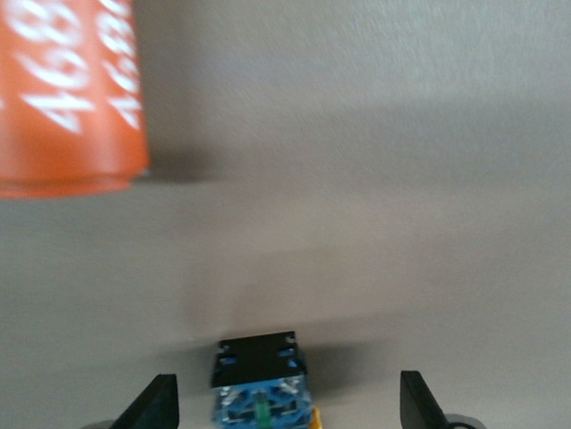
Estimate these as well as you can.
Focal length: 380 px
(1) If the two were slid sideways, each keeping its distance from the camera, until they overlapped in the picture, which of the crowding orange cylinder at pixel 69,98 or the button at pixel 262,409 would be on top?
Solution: the crowding orange cylinder
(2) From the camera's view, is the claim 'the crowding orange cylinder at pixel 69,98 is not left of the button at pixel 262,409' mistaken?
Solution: yes
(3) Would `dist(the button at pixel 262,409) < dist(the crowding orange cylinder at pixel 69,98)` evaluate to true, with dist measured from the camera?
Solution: no
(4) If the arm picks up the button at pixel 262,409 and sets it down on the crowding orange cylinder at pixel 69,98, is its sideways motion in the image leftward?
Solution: yes
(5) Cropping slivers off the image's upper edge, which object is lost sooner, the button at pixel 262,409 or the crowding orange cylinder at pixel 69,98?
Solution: the crowding orange cylinder
